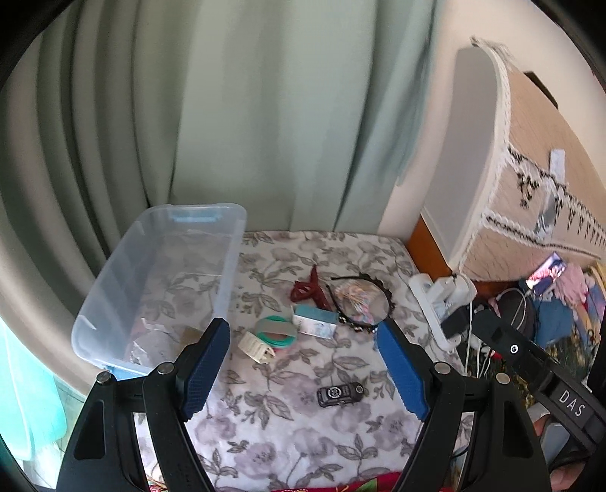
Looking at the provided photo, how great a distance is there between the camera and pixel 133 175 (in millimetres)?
367

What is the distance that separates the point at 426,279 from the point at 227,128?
0.50 meters

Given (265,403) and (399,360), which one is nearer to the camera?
(399,360)

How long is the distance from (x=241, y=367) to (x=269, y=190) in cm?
34.9

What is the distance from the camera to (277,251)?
536 millimetres

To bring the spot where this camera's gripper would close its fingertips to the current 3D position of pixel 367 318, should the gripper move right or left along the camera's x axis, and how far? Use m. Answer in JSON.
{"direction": "right", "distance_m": 0.120}

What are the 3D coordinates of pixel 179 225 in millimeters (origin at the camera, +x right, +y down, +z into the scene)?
(-225, -66, 387)

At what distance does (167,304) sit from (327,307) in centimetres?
31.1

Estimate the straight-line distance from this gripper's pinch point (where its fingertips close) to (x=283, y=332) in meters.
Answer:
0.24

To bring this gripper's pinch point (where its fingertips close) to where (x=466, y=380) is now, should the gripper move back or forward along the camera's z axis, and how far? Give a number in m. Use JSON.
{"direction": "back", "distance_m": 0.070}

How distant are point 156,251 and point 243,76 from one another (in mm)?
365

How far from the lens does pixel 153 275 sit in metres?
0.44

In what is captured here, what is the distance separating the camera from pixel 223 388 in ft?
1.00

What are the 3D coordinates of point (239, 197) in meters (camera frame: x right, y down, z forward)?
(-0.128, -0.134, 0.469)

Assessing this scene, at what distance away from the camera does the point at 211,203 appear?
462 mm

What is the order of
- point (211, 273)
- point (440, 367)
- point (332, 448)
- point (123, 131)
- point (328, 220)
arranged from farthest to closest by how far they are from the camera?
point (328, 220), point (211, 273), point (123, 131), point (332, 448), point (440, 367)

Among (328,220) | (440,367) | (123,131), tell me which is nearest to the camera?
(440,367)

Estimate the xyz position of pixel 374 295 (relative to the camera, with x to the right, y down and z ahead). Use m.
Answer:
(0.145, 0.067, 0.437)

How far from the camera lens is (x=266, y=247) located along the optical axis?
54.3 cm

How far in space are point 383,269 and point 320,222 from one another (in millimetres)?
186

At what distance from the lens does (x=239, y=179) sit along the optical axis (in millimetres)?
434

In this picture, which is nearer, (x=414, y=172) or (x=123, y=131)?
(x=123, y=131)

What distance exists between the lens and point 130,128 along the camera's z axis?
0.992ft

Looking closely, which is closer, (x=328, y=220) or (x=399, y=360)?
(x=399, y=360)

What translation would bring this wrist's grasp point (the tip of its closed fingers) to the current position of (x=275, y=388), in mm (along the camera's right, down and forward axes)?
(-38, 160, 184)

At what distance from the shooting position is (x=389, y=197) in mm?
537

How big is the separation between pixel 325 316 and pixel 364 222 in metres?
0.31
